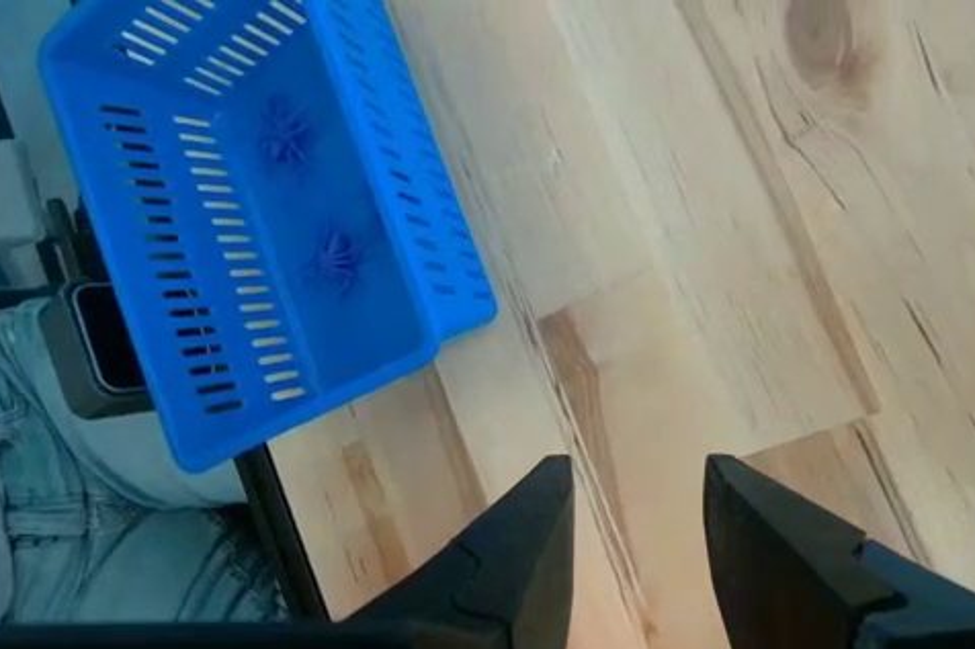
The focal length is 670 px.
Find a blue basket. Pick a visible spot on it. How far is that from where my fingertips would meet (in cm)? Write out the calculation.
Where the fingertips would meet: at (647, 481), depth ≈ 10.9 cm
Blue basket: at (295, 267), depth ≈ 25.8 cm
Ahead = object depth - fingertip depth = 25.8 - 10.9 = 14.9 cm
Right of the fingertips ≈ -12.3 cm
Down from the fingertips ≈ -5.8 cm
Straight-line distance = sqrt(ahead^2 + right^2 + down^2) = sqrt(14.9^2 + (-12.3)^2 + (-5.8)^2) = 20.2 cm
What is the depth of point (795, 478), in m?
0.193
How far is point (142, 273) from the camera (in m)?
0.221
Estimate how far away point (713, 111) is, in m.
0.191
